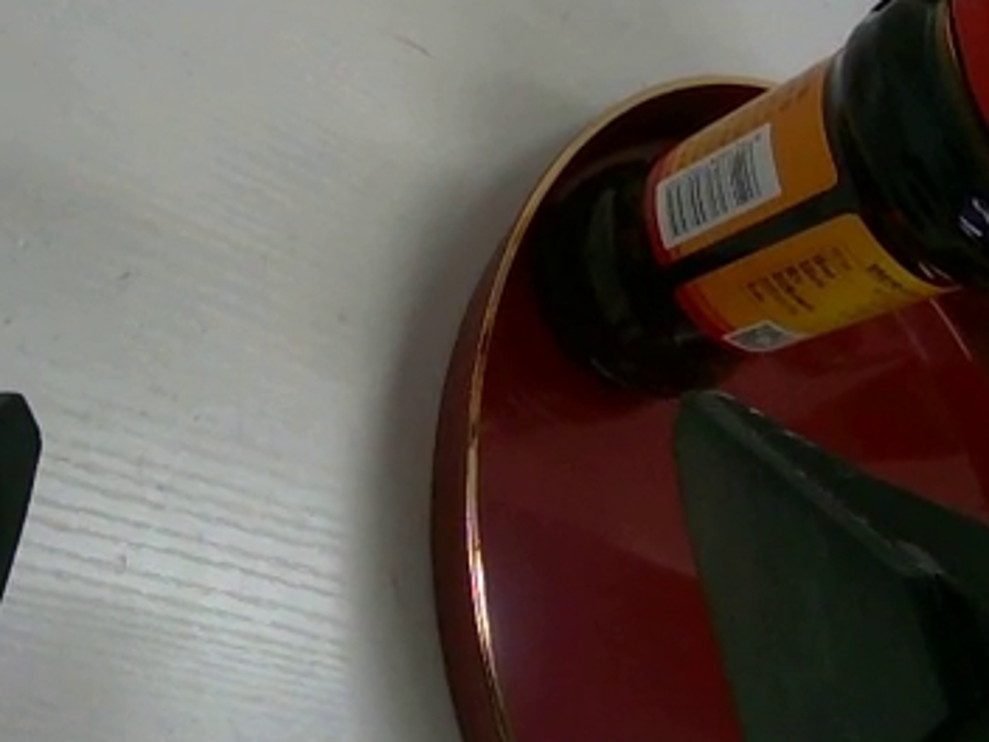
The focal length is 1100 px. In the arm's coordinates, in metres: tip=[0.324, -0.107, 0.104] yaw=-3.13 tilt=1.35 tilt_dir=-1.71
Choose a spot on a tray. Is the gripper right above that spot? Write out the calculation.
Tray: at (594, 715)
Spot straight below the gripper: (104, 537)
Gap right in the image ≈ 0.125 m
Gap up in the image ≈ -0.030 m
Image right, in the arm's axes = (cos(yaw), sin(yaw)) = (cos(-3.13), sin(-3.13)) = (-1.000, -0.012)
Image up, in the arm's axes = (-sin(yaw), cos(yaw)) = (0.012, -1.000)
Move = gap right × image right + gap up × image up = 0.125 × (-1.000, -0.012) + (-0.030) × (0.012, -1.000) = (-0.125, 0.028) m
Goal = tip + move = (0.324, -0.107) + (-0.125, 0.028) = (0.199, -0.079) m
Length of the move = √((-0.125)² + 0.028²) = 0.128 m
Lined up (within 0.02 m)? 0.128 ≥ 0.02, so no
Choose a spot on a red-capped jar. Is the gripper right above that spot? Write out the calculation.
Red-capped jar: at (981, 139)
Spot straight below the gripper: (104, 537)
Gap right in the image ≈ 0.110 m
Gap up in the image ≈ 0.062 m
Image right, in the arm's axes = (cos(yaw), sin(yaw)) = (cos(-3.13), sin(-3.13)) = (-1.000, -0.012)
Image up, in the arm's axes = (-sin(yaw), cos(yaw)) = (0.012, -1.000)
Move = gap right × image right + gap up × image up = 0.110 × (-1.000, -0.012) + 0.062 × (0.012, -1.000) = (-0.109, -0.063) m
Goal = tip + move = (0.324, -0.107) + (-0.109, -0.063) = (0.215, -0.170) m
Length of the move = √((-0.109)² + (-0.063)²) = 0.126 m
Lined up (within 0.02 m)? 0.126 ≥ 0.02, so no
